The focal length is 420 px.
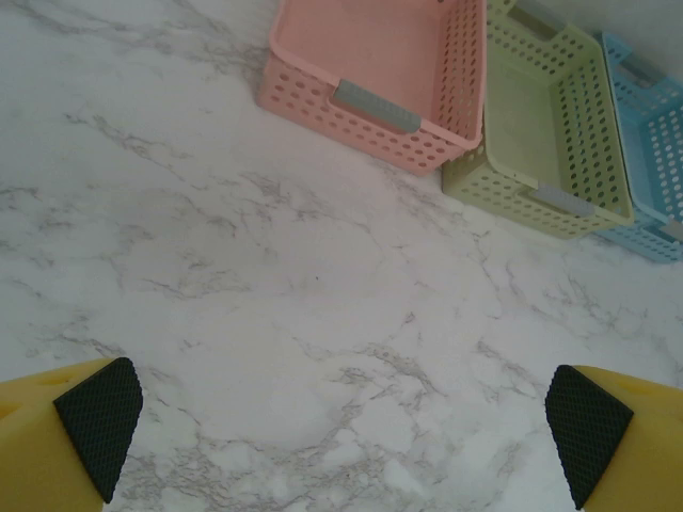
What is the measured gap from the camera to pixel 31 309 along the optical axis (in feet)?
0.896

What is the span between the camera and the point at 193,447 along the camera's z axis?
286 mm

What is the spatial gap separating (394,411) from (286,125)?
0.928 feet

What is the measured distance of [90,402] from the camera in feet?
0.259

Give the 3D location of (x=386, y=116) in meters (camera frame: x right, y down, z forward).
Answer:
(0.041, -0.119, 0.359)

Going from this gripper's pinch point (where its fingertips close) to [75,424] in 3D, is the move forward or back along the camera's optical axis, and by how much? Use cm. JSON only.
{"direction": "back", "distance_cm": 2.0}

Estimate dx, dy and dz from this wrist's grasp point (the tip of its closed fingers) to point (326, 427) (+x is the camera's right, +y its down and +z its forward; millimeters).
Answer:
(-12, 106, 233)

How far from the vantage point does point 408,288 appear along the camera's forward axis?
404 millimetres

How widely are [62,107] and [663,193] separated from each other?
0.781 m

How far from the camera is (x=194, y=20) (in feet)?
1.321

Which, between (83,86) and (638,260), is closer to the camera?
(83,86)

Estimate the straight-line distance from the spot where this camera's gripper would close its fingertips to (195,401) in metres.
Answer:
0.238

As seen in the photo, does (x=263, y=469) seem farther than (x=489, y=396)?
No

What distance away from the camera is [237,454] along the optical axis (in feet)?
0.970

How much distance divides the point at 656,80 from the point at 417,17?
400 millimetres

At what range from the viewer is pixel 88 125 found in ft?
1.075

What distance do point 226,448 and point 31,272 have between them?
7.12 inches

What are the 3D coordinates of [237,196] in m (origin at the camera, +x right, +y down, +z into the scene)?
(-0.088, -0.051, 0.360)

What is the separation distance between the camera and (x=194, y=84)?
37.9 cm

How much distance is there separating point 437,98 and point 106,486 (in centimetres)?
49.5

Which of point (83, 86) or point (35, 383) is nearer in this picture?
point (35, 383)

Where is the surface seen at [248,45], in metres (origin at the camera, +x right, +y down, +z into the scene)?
(-0.093, -0.213, 0.420)

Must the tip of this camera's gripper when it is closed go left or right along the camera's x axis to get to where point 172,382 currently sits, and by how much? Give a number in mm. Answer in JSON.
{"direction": "left", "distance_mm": 120}

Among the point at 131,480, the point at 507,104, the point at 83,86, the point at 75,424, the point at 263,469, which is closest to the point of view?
the point at 75,424

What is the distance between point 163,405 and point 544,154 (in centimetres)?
54.5

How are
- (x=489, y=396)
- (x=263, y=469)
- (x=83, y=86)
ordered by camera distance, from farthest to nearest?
(x=489, y=396) → (x=83, y=86) → (x=263, y=469)

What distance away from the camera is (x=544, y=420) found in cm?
41.9
